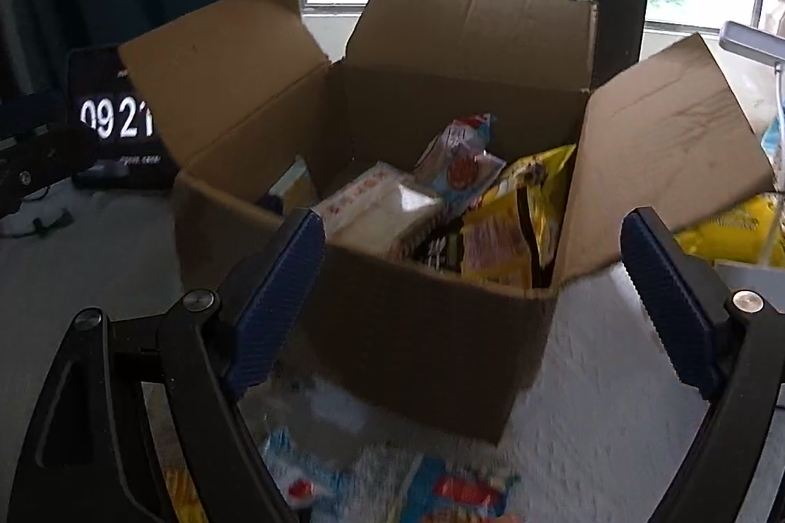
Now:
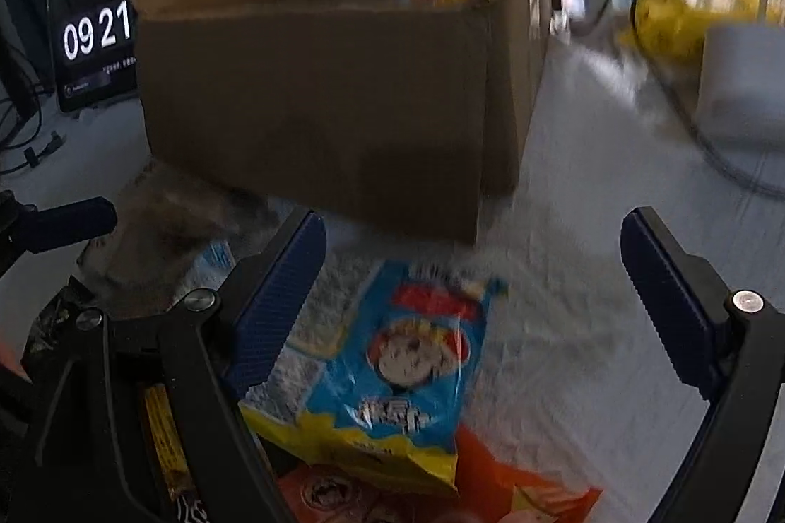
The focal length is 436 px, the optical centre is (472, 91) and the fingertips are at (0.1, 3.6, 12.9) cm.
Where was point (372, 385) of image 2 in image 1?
out of view
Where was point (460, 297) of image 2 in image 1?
[487, 489]
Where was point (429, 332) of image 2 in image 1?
[465, 518]
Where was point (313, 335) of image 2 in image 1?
[372, 512]
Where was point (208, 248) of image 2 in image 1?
[271, 438]
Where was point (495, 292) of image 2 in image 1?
[513, 483]
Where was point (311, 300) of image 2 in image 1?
[366, 485]
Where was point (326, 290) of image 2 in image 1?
[377, 477]
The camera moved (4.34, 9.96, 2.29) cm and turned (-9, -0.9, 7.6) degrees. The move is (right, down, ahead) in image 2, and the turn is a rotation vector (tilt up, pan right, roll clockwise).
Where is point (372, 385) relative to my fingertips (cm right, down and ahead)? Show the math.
Match in image 1: out of view, so can't triangulate
Depth ≈ 12.7 cm
Right of the camera ≈ -3.6 cm
Down from the camera ≈ 10.5 cm
Offset = (right, down, depth) - fingertips = (-3.6, 10.5, 12.7) - (0.1, 3.6, 12.9) = (-3.7, 6.9, -0.2) cm
Is that point where the fingertips would close? no
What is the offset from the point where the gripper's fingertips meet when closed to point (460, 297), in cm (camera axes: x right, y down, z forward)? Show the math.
Match in image 1: (487, 489)
Lens distortion: too large to triangulate
Depth ≈ 17.3 cm
Right of the camera ≈ -0.5 cm
Down from the camera ≈ 8.9 cm
Offset = (right, down, depth) - fingertips = (-0.5, 8.9, 17.3) - (0.1, 3.6, 12.9) = (-0.6, 5.3, 4.4) cm
Is that point where the fingertips would close? no
